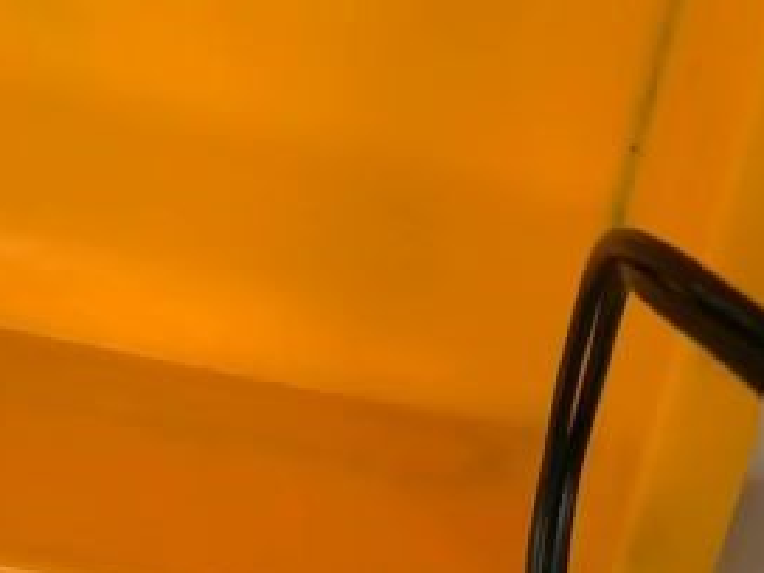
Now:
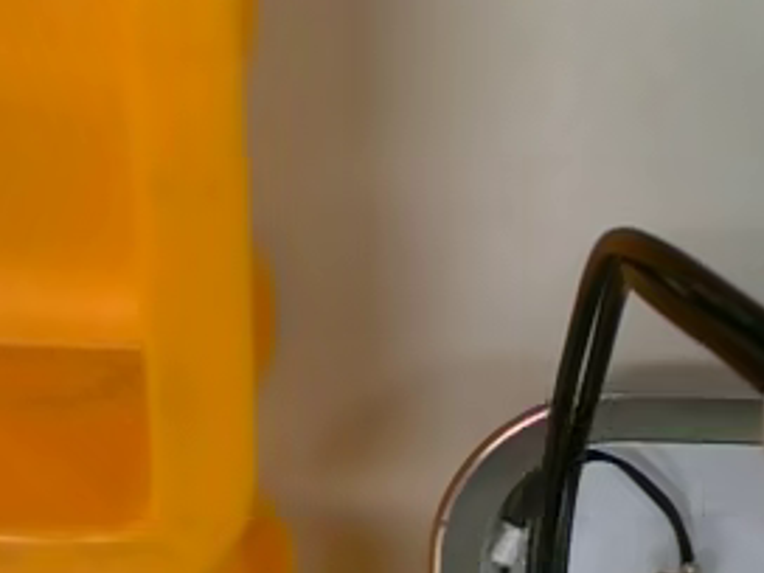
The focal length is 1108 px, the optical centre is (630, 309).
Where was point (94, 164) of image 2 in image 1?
[500, 248]
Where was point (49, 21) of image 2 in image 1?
[496, 109]
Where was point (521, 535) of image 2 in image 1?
out of view
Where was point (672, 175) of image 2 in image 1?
out of view
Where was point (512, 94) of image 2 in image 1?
out of view
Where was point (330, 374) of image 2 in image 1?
hidden
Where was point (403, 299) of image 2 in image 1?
hidden
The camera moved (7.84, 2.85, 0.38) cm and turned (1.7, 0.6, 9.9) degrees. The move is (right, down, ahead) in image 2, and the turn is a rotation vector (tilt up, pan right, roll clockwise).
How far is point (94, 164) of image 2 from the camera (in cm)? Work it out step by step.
Match in image 1: (500, 248)
Lens distortion: small
With the camera's turn undone = (500, 248) rotated by (-1.7, -0.6, -9.9) degrees = (483, 305)
Disparity in x = 483 − 94 = 389 px
Pixels from centre = 483 − 630 = -147 px
Depth = (focal length × move right − pixels from centre × move ahead) ÷ disparity = (1108 × 7.84 − (-147) × 0.38) ÷ 389 = (8686.72 − (-55.86)) ÷ 389 = 8742.58 ÷ 389 = 22.5 cm
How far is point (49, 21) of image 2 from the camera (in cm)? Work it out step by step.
Match in image 1: (496, 109)
Lens distortion: small
With the camera's turn undone = (496, 109) rotated by (-1.7, -0.6, -9.9) degrees = (455, 169)
Disparity in x = 455 − 49 = 406 px
Pixels from centre = 455 − 630 = -175 px
Depth = (focal length × move right − pixels from centre × move ahead) ÷ disparity = (1108 × 7.84 − (-175) × 0.38) ÷ 406 = (8686.72 − (-66.5)) ÷ 406 = 8753.22 ÷ 406 = 21.6 cm
